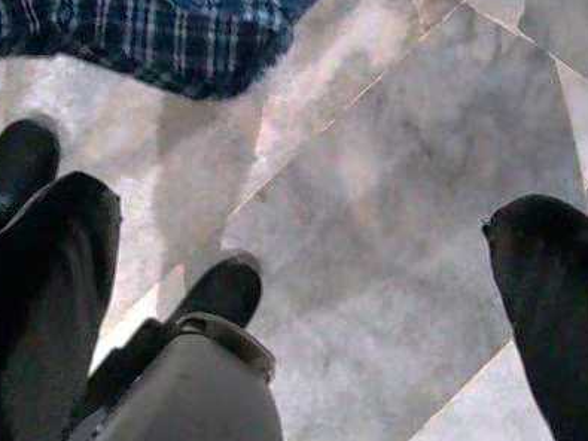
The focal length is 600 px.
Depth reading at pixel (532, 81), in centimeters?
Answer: 66.9 centimetres
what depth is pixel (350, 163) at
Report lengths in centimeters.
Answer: 65.3 centimetres
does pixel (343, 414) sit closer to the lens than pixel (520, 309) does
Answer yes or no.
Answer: no
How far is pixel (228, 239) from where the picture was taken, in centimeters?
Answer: 64.6 centimetres
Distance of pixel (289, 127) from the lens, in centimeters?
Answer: 64.5 centimetres
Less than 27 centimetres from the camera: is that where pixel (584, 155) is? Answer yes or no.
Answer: no
